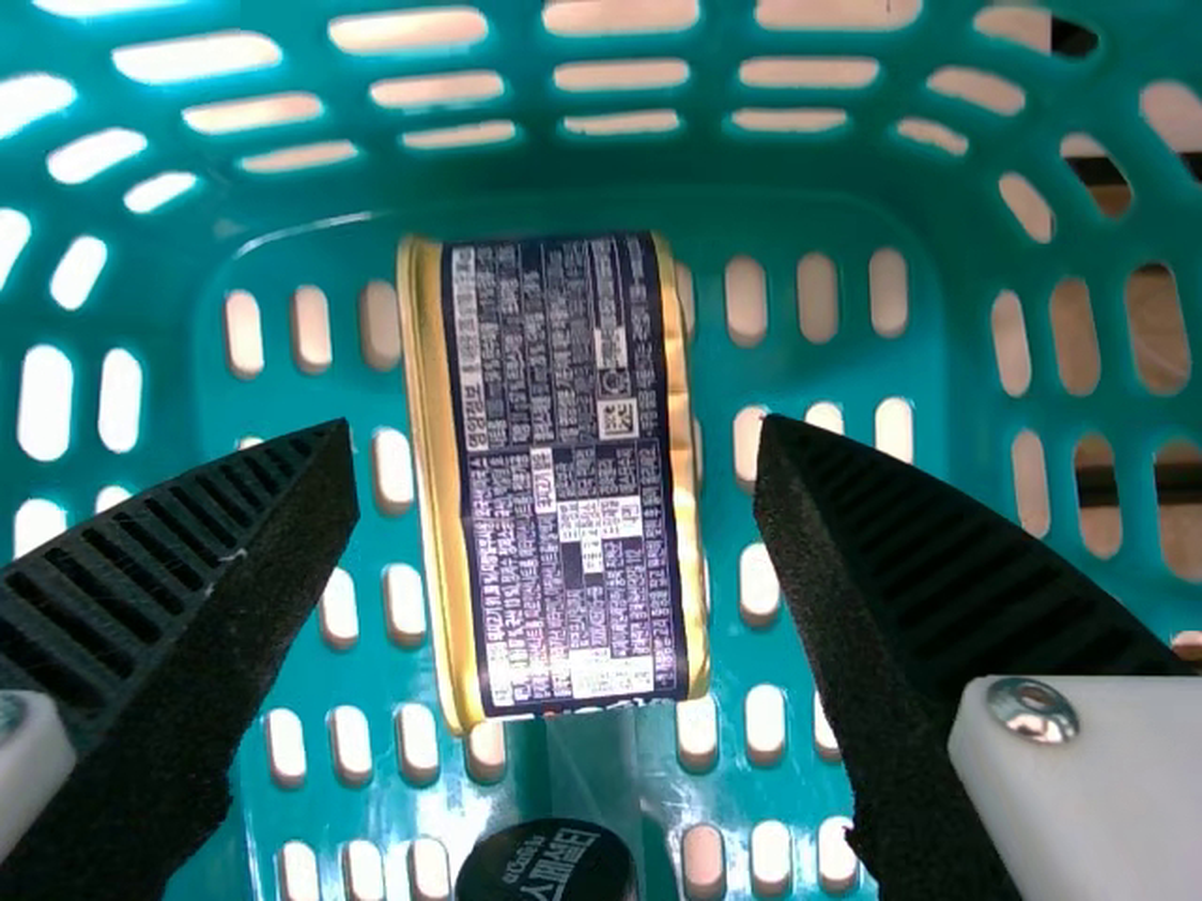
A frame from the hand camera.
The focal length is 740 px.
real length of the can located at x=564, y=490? Probably 9.1 cm.
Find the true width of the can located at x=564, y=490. Around 5.5 cm, I'd say.
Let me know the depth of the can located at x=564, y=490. 14.1 cm, roughly.
